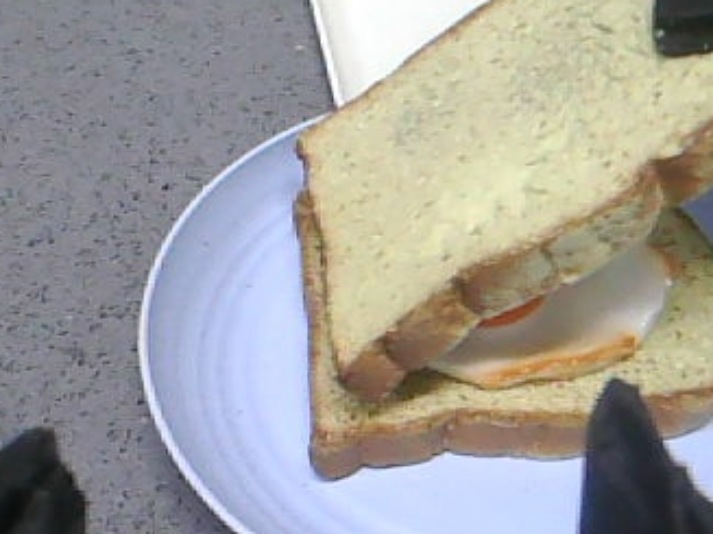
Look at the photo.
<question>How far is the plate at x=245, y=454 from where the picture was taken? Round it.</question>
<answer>0.33 m</answer>
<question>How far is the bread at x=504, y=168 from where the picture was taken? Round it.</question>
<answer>0.31 m</answer>
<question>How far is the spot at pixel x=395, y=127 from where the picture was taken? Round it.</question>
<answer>0.34 m</answer>
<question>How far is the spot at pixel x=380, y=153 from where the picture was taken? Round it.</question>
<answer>0.34 m</answer>
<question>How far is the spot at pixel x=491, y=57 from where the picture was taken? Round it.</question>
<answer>0.33 m</answer>
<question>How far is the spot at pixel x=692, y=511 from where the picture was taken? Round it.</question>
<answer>0.09 m</answer>
